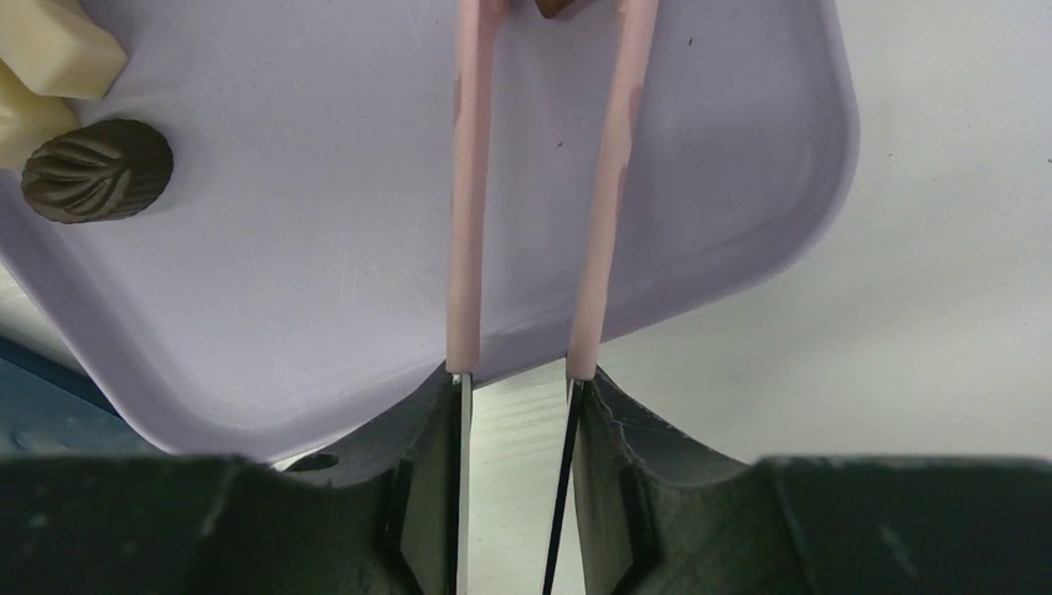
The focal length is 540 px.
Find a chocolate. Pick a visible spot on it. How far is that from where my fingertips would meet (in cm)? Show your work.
Where the fingertips would meet: at (517, 359), depth ≈ 15.0 cm
Chocolate: at (97, 174), depth ≈ 14.3 cm
Ahead = object depth − fingertip depth = 14.3 − 15.0 = -0.7 cm
Right of the fingertips ≈ -11.3 cm
Down from the fingertips ≈ -5.1 cm
Distance = √(ahead² + right² + down²) = √((-0.7)² + (-11.3)² + (-5.1)²) = 12.4 cm
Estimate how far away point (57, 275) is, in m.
0.16
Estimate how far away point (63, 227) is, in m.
0.16
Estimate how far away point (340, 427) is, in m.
0.18
